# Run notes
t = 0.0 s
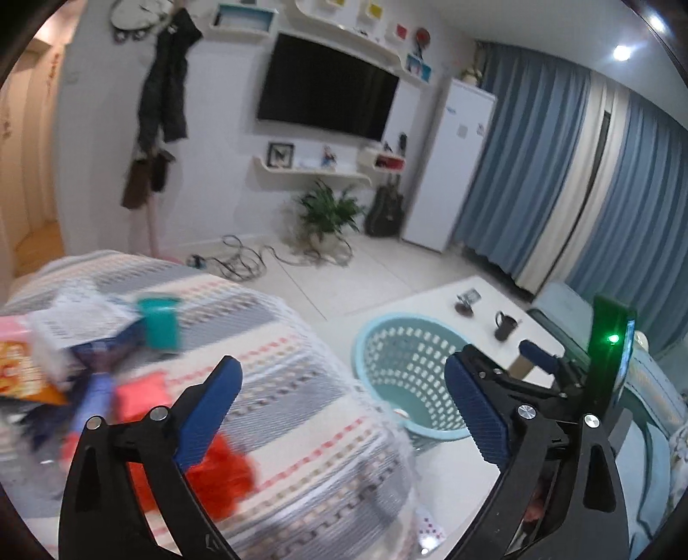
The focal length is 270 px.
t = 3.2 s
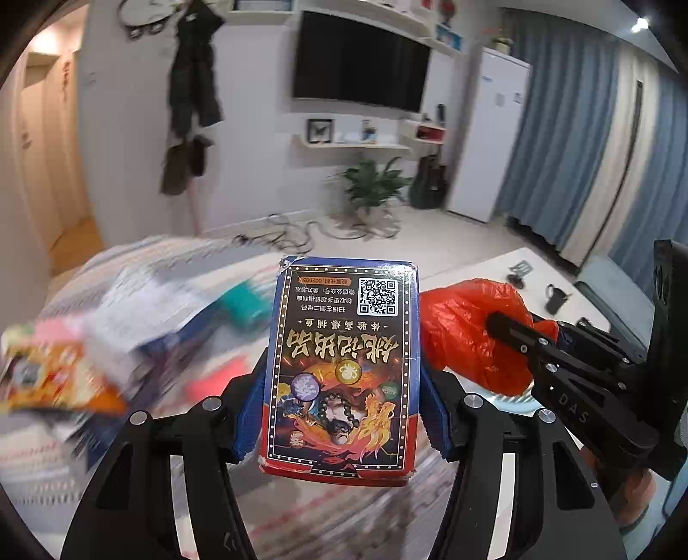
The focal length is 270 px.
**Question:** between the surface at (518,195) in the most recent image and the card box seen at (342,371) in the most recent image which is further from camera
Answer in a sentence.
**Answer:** That's the surface at (518,195) in the most recent image.

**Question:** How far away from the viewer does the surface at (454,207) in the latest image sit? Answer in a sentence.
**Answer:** Its depth is about 2.3 metres.

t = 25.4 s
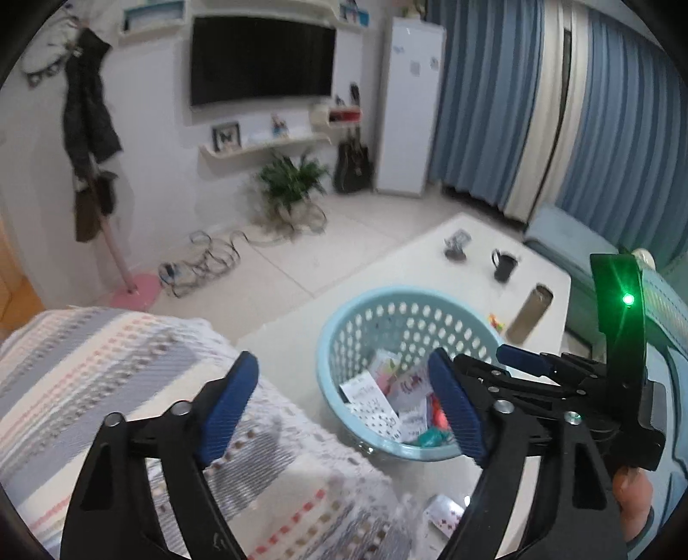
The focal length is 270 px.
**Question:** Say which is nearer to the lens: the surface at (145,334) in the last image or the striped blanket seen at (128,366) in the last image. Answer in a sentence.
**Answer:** It's the striped blanket seen at (128,366) in the last image.

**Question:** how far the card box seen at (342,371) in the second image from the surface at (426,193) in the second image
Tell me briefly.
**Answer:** Best guess: 2.5 metres.

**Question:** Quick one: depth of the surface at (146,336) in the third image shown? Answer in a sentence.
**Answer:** The depth is 0.2 metres.

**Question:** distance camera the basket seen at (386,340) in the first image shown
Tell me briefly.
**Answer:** Somewhere near 0.5 metres.

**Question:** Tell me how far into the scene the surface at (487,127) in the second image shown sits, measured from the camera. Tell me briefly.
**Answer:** Approximately 1.7 metres.

